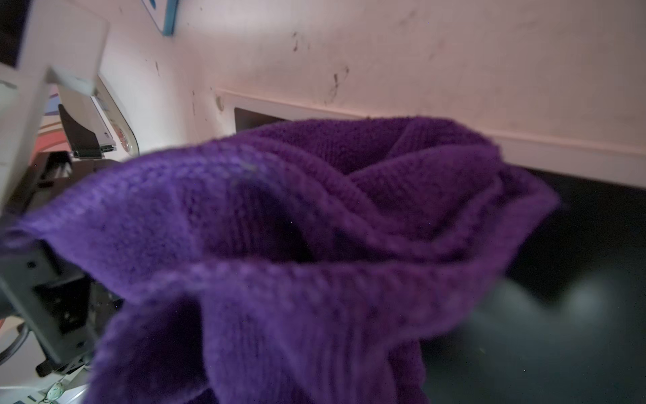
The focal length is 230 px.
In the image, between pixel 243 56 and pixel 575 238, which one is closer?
pixel 575 238

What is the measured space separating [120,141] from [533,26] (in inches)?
15.31

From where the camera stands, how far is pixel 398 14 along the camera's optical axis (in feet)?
0.27

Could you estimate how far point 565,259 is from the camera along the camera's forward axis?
7.1 cm

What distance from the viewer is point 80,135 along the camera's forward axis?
0.27 meters

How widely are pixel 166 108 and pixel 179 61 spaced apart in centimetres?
5.8

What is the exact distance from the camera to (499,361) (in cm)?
9.4

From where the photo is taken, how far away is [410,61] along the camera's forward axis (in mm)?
84

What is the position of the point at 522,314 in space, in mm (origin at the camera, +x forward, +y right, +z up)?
(84, 77, -39)

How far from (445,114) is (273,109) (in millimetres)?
89

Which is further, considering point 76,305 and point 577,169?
point 76,305

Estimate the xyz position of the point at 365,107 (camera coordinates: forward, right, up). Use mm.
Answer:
(99, 22, 38)

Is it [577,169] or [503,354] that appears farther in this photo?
[503,354]

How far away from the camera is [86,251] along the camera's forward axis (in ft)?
0.19

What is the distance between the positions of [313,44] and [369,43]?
0.03 meters

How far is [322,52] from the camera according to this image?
103 millimetres

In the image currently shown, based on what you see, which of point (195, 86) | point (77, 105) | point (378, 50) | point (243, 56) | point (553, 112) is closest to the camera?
point (553, 112)

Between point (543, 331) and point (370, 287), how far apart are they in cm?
7.2

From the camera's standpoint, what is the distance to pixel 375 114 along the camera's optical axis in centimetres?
9.8

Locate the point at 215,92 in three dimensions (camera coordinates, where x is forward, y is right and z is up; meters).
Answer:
(0.161, -0.071, 0.072)

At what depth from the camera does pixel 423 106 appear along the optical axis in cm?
8.6

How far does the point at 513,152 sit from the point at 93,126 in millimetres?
396

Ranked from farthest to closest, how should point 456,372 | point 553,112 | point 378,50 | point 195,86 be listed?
1. point 195,86
2. point 456,372
3. point 378,50
4. point 553,112
